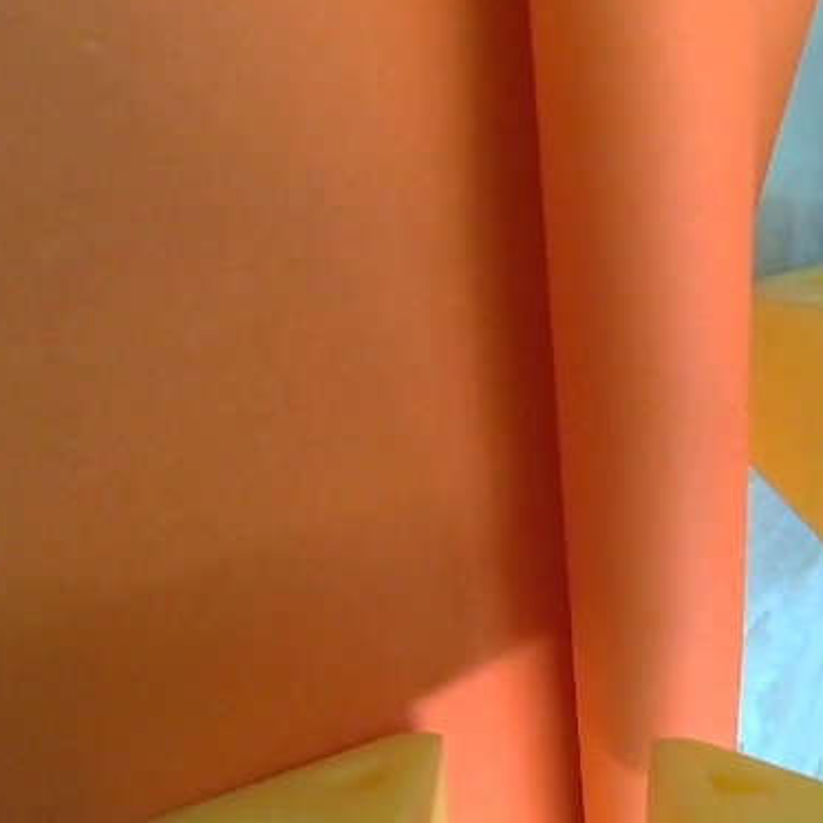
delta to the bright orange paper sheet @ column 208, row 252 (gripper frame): 0.025 m left, 0.058 m up, 0.007 m back
